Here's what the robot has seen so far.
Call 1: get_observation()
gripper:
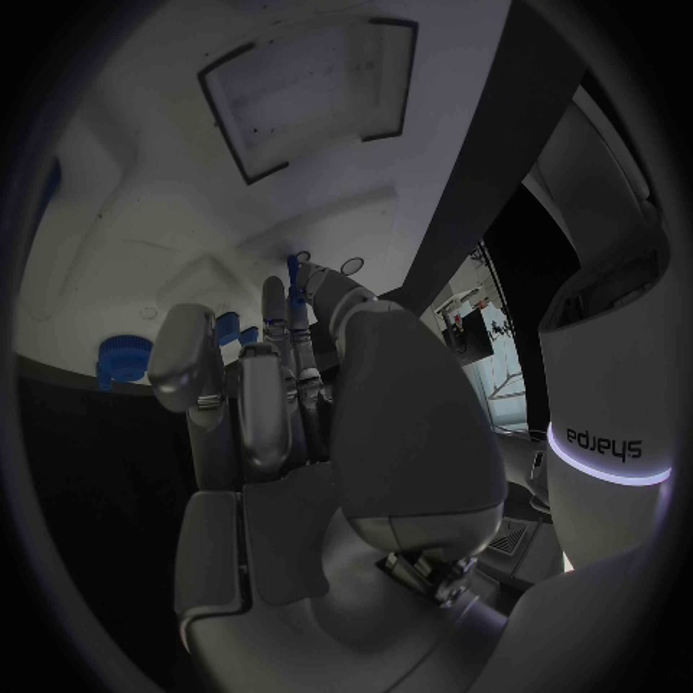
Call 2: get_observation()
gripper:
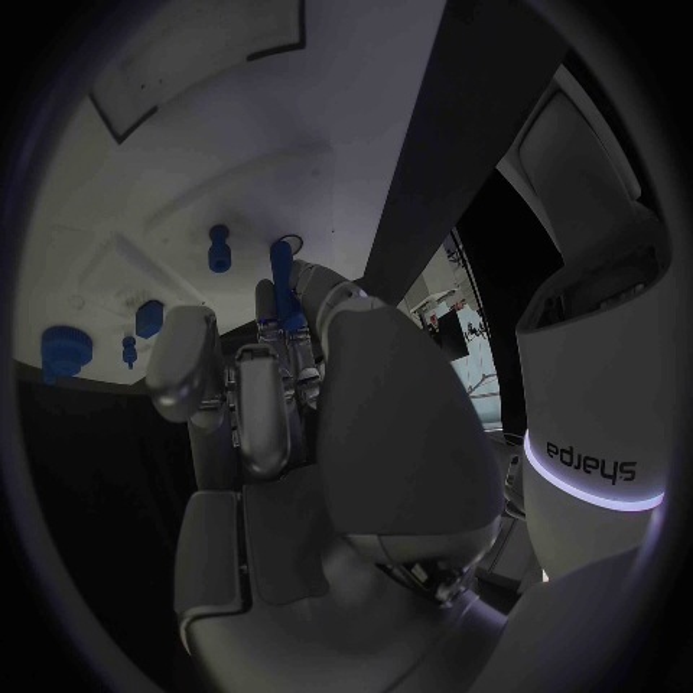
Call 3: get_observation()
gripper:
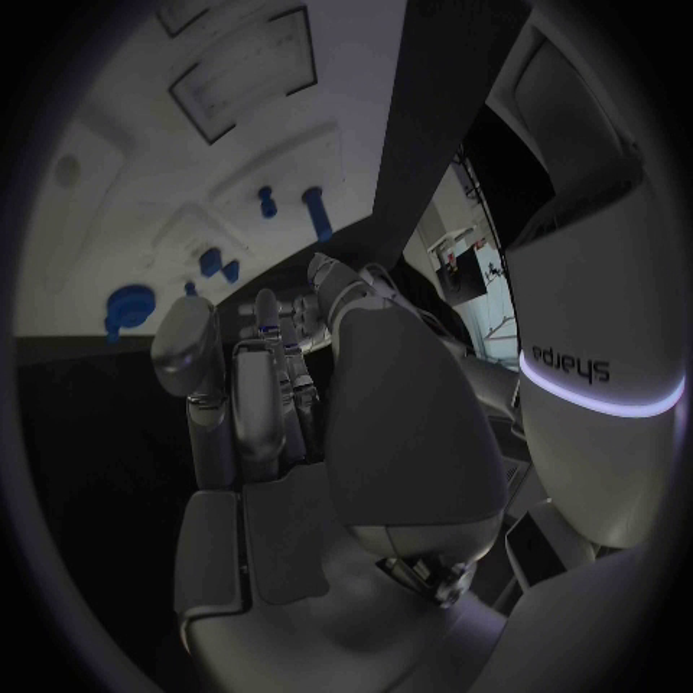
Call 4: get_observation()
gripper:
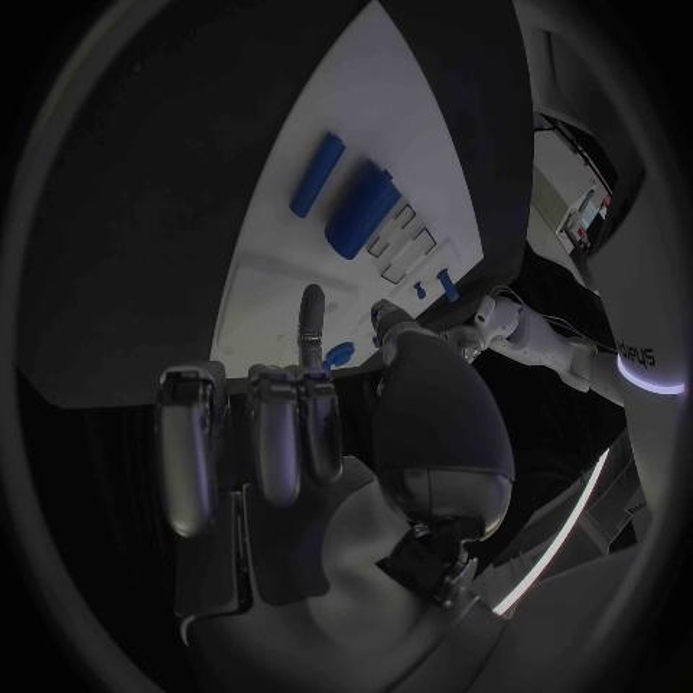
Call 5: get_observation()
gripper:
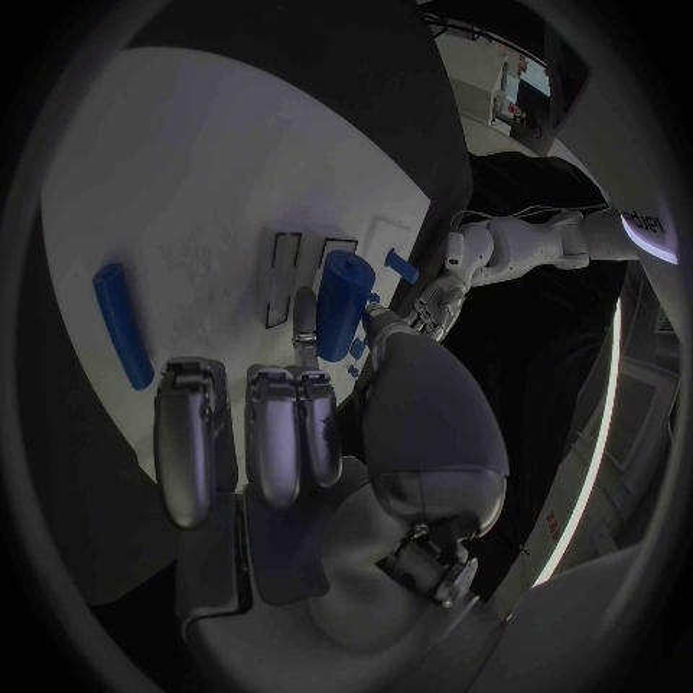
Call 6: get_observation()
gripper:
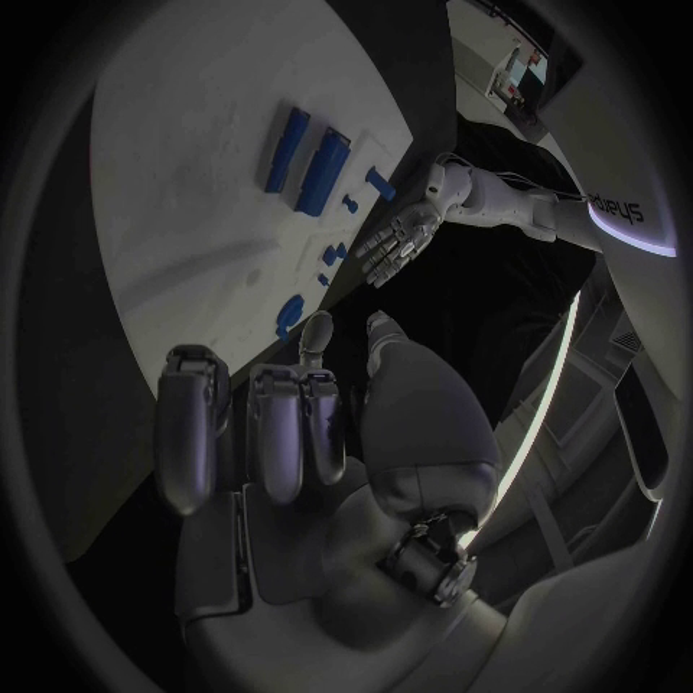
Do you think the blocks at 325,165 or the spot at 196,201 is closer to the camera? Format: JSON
{"value": "spot at 196,201"}

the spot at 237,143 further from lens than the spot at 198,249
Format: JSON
{"value": false}

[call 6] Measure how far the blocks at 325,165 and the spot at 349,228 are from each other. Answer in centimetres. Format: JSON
{"value_cm": 18.1}

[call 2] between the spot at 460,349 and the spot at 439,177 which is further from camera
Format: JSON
{"value": "spot at 460,349"}

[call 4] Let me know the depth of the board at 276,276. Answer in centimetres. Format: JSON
{"value_cm": 16.6}

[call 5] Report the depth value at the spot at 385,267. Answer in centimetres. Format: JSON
{"value_cm": 23.9}

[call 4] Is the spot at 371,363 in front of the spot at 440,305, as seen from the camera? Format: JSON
{"value": false}

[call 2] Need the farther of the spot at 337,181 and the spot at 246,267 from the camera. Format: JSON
{"value": "spot at 246,267"}

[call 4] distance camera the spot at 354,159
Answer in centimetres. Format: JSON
{"value_cm": 11.9}

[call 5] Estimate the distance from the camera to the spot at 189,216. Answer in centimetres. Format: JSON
{"value_cm": 6.6}

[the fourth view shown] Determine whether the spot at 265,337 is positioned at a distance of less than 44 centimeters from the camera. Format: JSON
{"value": true}

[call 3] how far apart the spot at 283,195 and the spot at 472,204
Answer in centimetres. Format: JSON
{"value_cm": 257.5}

